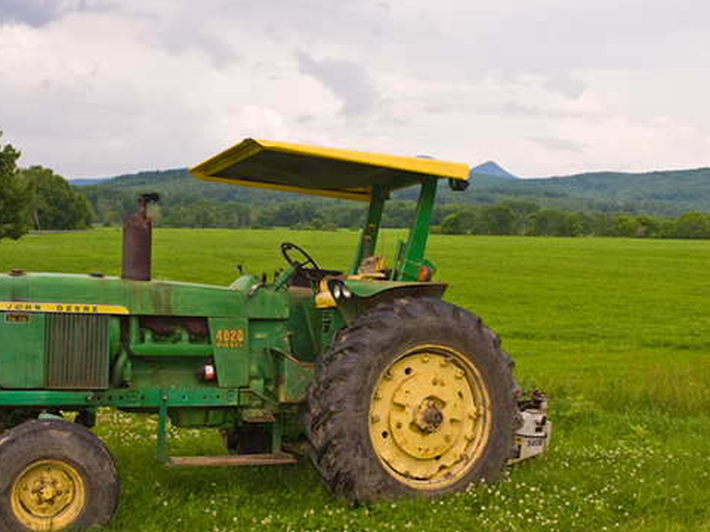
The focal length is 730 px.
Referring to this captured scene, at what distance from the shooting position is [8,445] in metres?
4.31

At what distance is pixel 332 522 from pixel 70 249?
167ft

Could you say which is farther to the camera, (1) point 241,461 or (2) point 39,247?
(2) point 39,247

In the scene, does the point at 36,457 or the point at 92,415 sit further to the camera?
the point at 92,415

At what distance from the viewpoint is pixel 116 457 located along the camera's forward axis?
627 centimetres

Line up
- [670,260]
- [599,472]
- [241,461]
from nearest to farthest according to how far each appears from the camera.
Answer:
[241,461]
[599,472]
[670,260]

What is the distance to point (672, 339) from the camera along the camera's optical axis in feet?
74.6

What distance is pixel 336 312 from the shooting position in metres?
5.62

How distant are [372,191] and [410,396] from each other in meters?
2.10

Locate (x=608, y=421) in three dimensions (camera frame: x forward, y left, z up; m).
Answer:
(8.29, -2.84, -1.75)

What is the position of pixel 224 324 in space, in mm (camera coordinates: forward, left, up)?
(5399, 975, -435)

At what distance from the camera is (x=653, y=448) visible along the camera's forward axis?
279 inches

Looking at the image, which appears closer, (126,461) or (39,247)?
(126,461)

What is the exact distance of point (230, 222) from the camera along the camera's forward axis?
202ft

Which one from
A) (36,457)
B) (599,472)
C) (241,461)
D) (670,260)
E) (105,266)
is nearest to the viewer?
(36,457)

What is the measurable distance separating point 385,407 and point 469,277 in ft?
118

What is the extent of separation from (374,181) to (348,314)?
4.25 feet

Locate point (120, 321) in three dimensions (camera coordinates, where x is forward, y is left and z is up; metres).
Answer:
(5.18, 1.68, -0.40)

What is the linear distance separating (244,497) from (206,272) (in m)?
35.2

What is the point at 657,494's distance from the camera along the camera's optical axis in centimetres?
539

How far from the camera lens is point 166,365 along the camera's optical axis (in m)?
5.33

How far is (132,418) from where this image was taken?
806cm

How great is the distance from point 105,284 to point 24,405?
39.2 inches
